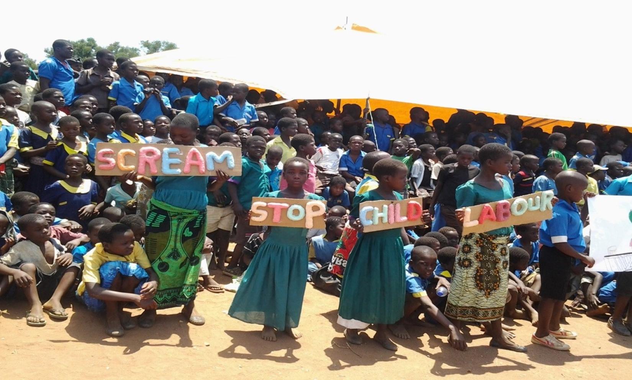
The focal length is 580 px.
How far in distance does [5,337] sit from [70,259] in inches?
36.3

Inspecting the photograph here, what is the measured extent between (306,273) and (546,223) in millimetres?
2206

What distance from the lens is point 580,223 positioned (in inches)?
206

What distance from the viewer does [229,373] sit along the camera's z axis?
4301 mm

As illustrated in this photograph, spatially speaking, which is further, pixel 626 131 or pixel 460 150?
pixel 626 131

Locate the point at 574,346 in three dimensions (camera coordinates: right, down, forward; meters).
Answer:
(2.49, 1.51, 5.59)

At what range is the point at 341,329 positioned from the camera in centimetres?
544

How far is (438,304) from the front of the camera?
5746 mm

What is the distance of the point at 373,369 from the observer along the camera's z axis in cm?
462

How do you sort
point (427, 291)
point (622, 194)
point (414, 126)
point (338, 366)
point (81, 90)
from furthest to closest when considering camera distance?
point (414, 126) > point (81, 90) > point (622, 194) > point (427, 291) > point (338, 366)

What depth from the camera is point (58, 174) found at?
617 cm

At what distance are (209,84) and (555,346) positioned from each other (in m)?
6.22

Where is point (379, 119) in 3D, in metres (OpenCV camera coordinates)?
(1.17, -1.30, 10.62)

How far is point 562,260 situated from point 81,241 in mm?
4416

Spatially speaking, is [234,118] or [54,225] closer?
[54,225]

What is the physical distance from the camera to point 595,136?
11898 millimetres

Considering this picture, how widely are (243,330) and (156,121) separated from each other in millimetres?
3493

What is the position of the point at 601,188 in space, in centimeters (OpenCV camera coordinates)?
(465, -3, 941)

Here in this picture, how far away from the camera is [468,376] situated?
4.70m

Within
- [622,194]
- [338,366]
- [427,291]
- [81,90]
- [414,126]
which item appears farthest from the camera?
[414,126]

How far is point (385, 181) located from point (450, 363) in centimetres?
164

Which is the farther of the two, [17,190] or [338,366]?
[17,190]

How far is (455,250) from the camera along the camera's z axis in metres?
5.89
